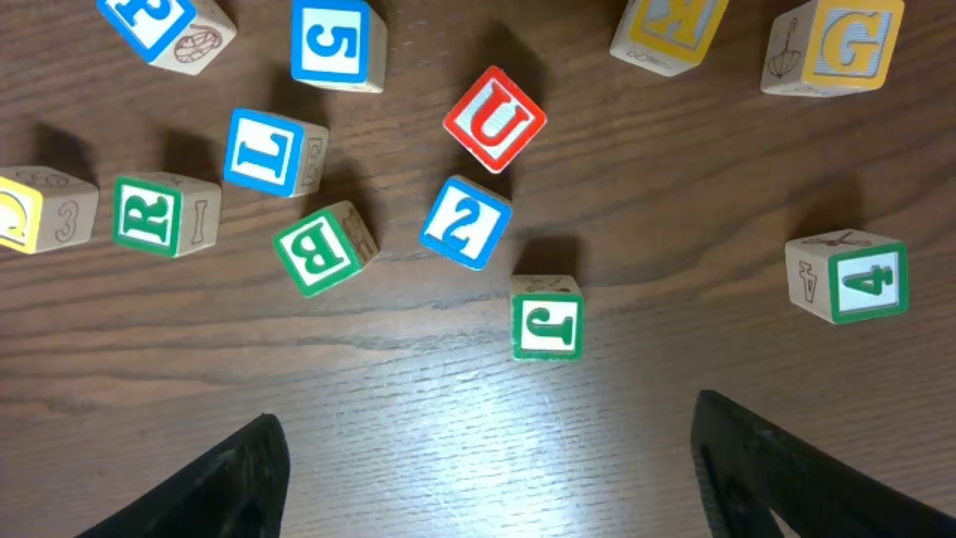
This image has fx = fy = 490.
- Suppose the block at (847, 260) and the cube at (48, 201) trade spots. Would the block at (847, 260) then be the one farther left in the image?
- yes
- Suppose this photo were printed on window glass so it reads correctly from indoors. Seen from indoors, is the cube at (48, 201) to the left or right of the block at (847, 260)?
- left
